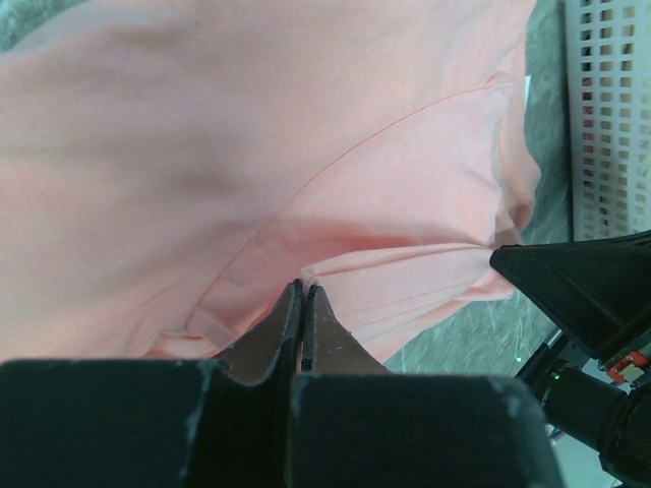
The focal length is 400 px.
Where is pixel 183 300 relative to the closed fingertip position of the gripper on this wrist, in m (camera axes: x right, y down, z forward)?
(-0.053, 0.005, 0.016)

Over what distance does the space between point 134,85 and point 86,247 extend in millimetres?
57

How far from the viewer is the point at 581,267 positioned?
0.226m

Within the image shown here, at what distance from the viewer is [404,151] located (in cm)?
21.3

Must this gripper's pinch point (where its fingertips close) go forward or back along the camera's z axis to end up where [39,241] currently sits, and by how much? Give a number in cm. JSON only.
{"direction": "back", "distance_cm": 2.4}

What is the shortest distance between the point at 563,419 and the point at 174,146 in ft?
1.373

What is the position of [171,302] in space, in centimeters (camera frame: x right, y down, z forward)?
(-6.3, 2.3, 16.3)

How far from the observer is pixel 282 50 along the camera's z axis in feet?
0.503

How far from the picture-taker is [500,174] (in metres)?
0.268

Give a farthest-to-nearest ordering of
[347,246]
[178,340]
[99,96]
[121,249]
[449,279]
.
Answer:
[449,279] → [347,246] → [178,340] → [121,249] → [99,96]

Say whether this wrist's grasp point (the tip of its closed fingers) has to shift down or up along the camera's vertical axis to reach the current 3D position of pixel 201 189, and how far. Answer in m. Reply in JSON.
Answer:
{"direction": "up", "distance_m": 0.040}

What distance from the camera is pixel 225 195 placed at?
0.162 m

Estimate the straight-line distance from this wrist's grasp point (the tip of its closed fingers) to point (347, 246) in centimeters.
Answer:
6.4

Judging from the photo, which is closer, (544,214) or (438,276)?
(438,276)

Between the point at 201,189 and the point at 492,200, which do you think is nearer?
the point at 201,189

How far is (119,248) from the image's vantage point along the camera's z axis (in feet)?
0.468

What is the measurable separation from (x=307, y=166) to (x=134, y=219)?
0.253 ft

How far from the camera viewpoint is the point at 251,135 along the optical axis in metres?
0.159

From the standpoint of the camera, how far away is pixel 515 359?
1.221 ft

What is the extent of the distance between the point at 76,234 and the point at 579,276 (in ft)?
0.819

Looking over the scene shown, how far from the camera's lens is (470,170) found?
24.5 cm

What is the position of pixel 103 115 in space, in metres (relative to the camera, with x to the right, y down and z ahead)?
(-0.069, -0.041, 0.123)

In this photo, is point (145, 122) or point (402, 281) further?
point (402, 281)

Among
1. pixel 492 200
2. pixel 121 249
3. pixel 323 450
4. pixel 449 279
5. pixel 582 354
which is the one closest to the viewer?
pixel 323 450

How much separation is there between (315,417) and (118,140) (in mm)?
128

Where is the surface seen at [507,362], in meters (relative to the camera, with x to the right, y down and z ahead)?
(0.168, 0.106, 0.363)

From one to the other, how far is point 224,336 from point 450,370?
205 mm
